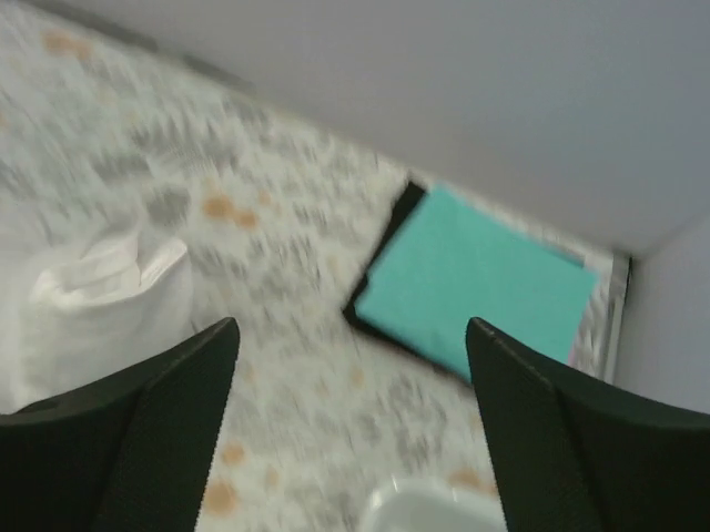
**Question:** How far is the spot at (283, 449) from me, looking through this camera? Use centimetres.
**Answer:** 43 centimetres.

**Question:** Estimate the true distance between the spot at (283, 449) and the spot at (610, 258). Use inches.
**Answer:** 20 inches.

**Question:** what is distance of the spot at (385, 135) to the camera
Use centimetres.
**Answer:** 63 centimetres.

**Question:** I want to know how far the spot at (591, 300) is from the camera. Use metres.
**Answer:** 0.56 metres.

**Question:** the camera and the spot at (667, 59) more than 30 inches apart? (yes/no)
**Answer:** No.

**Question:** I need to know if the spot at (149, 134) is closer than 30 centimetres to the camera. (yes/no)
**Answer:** No.

